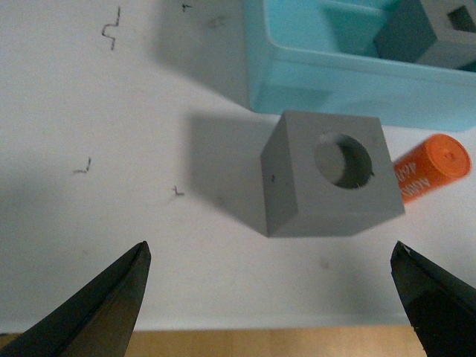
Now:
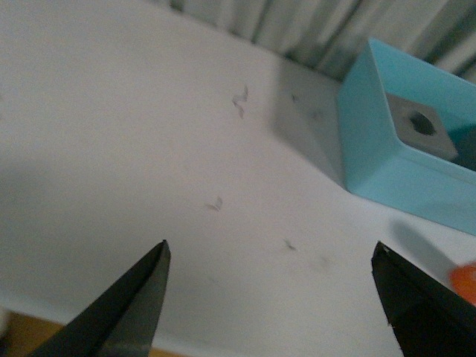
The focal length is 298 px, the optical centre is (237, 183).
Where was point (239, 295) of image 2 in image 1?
hidden
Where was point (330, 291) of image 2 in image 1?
[226, 232]
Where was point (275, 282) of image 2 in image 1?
[160, 237]
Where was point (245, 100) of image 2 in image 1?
[116, 26]
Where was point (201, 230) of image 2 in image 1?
[68, 200]
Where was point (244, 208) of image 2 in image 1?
[120, 162]
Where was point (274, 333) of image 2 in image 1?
[159, 291]
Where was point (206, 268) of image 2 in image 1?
[77, 241]
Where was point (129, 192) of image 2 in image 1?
out of view
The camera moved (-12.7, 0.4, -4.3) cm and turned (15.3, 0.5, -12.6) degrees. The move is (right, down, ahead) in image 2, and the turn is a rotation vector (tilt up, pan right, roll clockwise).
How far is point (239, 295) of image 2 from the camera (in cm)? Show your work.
Match in image 1: hidden, so can't triangulate
Depth by eye ≈ 27.3 cm
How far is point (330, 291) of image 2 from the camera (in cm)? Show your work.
Match in image 1: (226, 232)
Lens distortion: small
Without the rotation = (226, 232) rotated by (-15.3, -0.5, 12.6) degrees = (202, 315)
Shift in x = 202 - 330 = -128 px
Pixels from centre = 202 - 237 = -35 px
Depth = (focal length × move right - pixels from centre × move ahead) / shift = (298 × (-12.7) - (-35) × (-4.3)) / (-128) = (-3784.6 - 150.5) / (-128) = -3935.1 / (-128) = 30.7 cm
